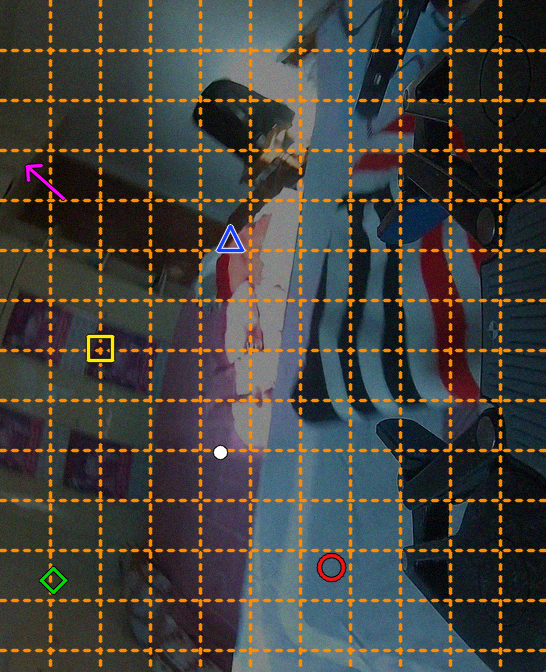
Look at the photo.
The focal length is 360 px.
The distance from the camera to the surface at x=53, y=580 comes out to 4.8 feet.
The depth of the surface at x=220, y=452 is 3.5 feet.
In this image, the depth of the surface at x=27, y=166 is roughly 6.9 feet.
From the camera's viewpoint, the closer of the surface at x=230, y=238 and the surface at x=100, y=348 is the surface at x=100, y=348.
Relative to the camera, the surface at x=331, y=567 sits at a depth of 0.7 feet.
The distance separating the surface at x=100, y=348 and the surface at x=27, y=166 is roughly 5.3 feet.
